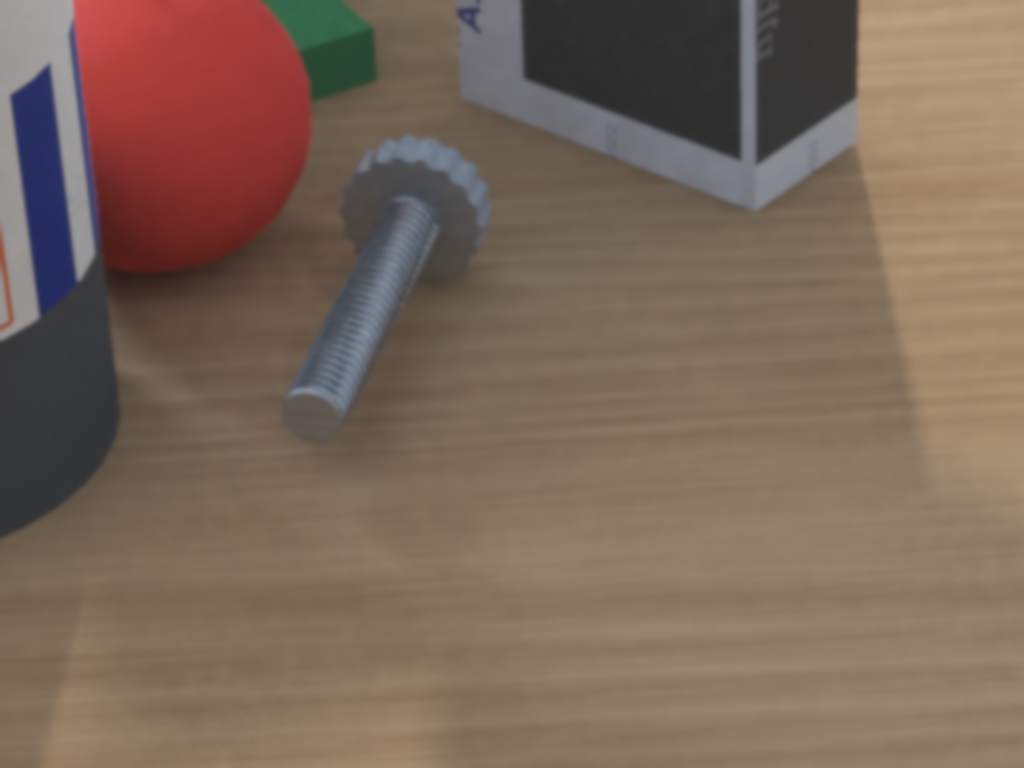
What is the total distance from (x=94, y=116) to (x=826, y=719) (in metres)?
0.189

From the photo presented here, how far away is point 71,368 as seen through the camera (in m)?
0.632

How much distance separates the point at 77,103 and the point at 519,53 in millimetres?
144

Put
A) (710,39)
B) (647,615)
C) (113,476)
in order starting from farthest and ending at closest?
(710,39)
(113,476)
(647,615)

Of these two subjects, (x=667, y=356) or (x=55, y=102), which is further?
(x=667, y=356)

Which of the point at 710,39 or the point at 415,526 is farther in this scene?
the point at 710,39

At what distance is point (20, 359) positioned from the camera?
2.030 ft

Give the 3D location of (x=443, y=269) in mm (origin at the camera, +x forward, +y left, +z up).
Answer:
(695, 13, 22)

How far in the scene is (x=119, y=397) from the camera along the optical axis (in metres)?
0.669

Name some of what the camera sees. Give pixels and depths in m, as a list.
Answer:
- bolt (397,245): 0.674 m

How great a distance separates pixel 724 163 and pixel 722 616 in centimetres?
13.7

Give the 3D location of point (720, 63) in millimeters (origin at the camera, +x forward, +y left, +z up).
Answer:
(702, -41, 63)

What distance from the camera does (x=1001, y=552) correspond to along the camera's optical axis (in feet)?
2.029

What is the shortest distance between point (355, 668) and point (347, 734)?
0.017 m

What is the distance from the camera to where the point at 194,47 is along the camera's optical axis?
0.672 meters

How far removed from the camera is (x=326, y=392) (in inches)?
24.98

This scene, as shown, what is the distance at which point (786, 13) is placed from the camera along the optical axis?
698 mm

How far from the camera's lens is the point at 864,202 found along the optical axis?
0.718m
